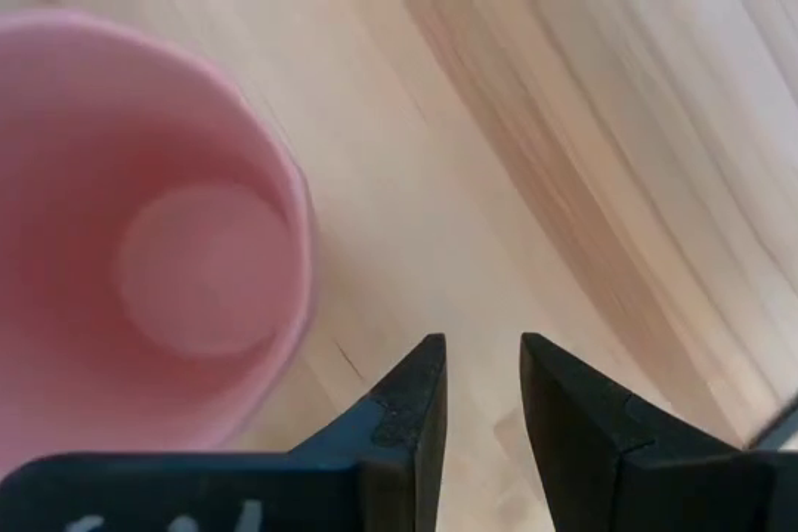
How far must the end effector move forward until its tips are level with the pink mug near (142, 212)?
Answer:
7.0 cm from the fingertips.
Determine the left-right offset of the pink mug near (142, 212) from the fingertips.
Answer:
About 11.8 cm left.
